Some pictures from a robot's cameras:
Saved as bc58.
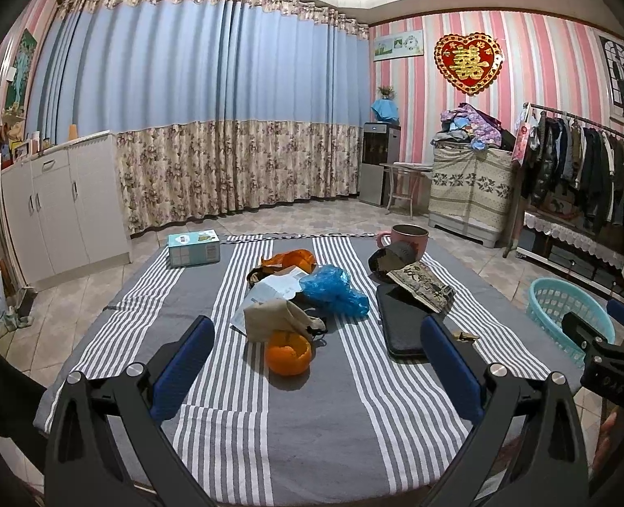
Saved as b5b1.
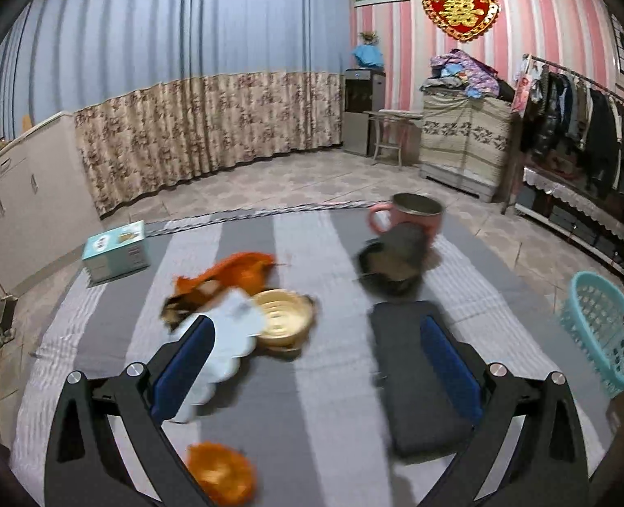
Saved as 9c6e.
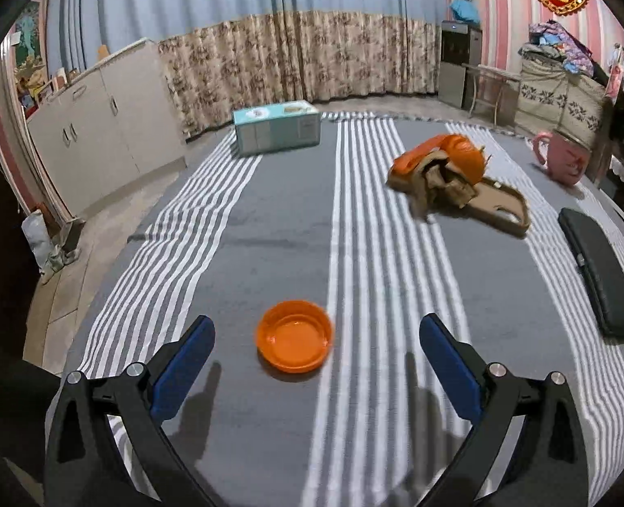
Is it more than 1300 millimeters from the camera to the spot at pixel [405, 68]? Yes
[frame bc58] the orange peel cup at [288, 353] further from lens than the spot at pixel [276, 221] No
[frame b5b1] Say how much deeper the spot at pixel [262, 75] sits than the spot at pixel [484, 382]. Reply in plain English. From the camera, the spot at pixel [262, 75] is more distant than the spot at pixel [484, 382] by 1915 millimeters.
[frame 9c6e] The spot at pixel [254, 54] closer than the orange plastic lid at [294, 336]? No
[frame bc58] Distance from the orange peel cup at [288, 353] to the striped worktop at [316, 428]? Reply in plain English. The distance from the striped worktop at [316, 428] to the orange peel cup at [288, 353] is 81 millimeters.
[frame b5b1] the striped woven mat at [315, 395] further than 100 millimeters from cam Yes
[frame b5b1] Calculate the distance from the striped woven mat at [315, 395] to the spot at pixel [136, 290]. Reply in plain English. distance from the striped woven mat at [315, 395] to the spot at pixel [136, 290] is roughly 263 millimeters
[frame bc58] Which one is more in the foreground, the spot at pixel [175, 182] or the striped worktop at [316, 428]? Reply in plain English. For the spot at pixel [175, 182] versus the striped worktop at [316, 428], closer to the camera is the striped worktop at [316, 428].
